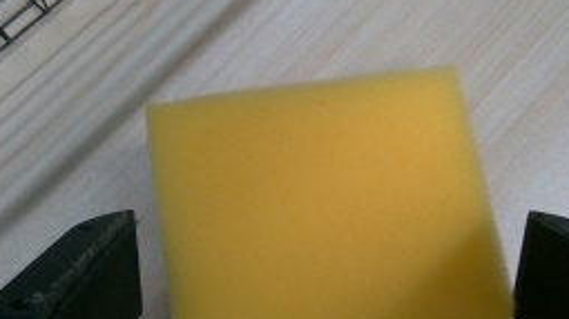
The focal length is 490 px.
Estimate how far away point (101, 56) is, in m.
0.13
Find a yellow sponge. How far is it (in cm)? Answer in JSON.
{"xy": [342, 271], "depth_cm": 8.6}
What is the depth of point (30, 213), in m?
0.12
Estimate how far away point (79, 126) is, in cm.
13.0
